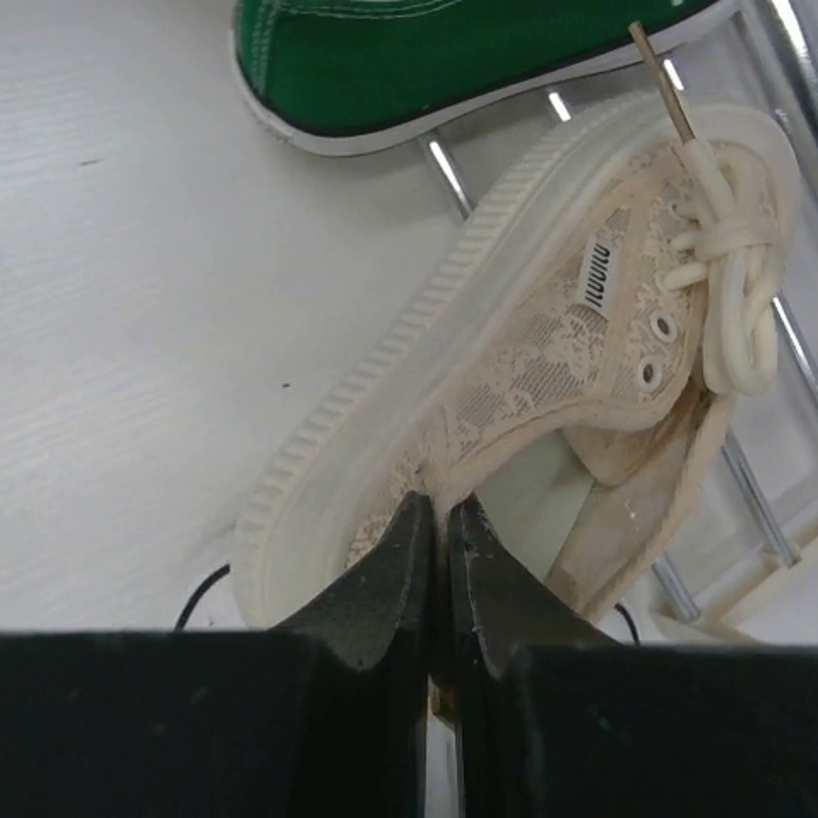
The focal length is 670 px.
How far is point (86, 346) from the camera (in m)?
0.252
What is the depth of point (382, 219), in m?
0.284
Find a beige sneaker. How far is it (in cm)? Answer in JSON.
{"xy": [560, 317], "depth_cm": 16.9}
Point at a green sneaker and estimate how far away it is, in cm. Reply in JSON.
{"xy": [344, 74], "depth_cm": 20.5}
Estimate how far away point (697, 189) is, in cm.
17.9
